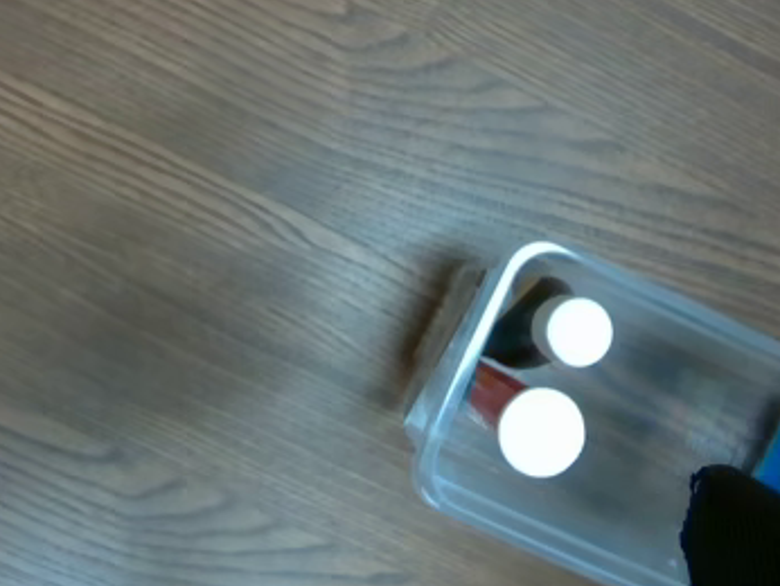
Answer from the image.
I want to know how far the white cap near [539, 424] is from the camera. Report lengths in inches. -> about 11.2 inches
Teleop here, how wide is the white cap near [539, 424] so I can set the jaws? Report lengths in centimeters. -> about 3.4 centimeters
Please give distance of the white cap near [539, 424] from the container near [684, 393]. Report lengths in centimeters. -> about 20.5 centimeters
